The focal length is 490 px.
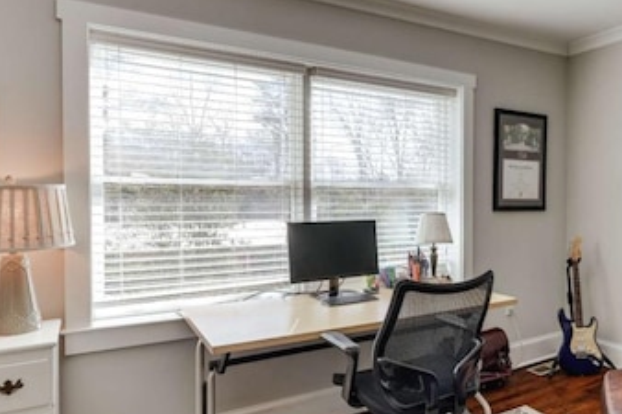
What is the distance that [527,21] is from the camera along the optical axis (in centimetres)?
324

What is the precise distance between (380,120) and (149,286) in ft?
5.44

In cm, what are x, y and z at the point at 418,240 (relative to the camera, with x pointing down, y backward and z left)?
(20, -290, -67)

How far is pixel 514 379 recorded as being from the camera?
3188 millimetres

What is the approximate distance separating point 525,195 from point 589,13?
52.4 inches

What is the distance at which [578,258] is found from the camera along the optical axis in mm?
3437

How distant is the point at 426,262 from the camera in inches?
119

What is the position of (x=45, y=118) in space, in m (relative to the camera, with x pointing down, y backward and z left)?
(-0.38, -2.51, 1.12)

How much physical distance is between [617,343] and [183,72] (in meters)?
3.41

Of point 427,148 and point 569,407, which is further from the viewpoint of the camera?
point 427,148

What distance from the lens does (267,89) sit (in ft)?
9.54

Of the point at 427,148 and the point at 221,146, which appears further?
the point at 427,148

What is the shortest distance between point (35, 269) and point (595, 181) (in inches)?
140

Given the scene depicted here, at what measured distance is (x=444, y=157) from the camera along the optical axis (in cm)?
339

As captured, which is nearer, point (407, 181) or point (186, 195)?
point (186, 195)

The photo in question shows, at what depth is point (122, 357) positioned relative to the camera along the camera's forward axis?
2574 mm

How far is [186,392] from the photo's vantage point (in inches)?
105

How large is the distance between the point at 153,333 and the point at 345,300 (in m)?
0.95

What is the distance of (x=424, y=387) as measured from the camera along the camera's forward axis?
1786 mm

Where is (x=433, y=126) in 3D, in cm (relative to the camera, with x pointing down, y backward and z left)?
(-57, -335, -88)

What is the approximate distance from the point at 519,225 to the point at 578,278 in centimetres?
64
